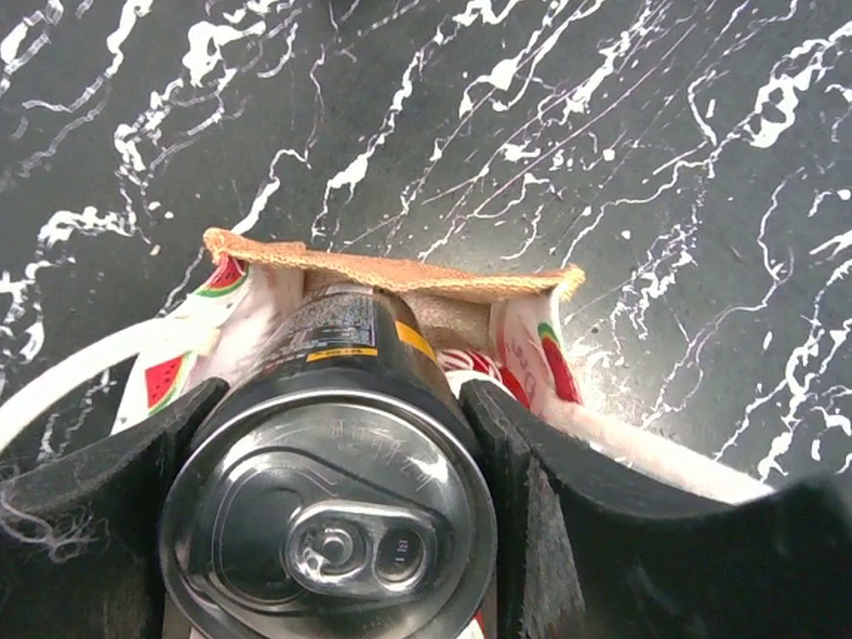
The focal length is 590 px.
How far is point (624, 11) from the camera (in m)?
0.347
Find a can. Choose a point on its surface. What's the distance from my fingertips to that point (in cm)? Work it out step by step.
Where the fingertips would meet: pixel (347, 390), depth ≈ 14.9 cm
Can: pixel (329, 519), depth ≈ 9.2 cm
Ahead = object depth - fingertip depth = 9.2 - 14.9 = -5.7 cm
Right of the fingertips ≈ 0.0 cm
Down from the fingertips ≈ 1.4 cm
Total distance = √(ahead² + right² + down²) = √((-5.7)² + 0.0² + 1.4²) = 5.9 cm
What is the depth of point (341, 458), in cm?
9.4
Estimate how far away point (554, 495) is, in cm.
7.9
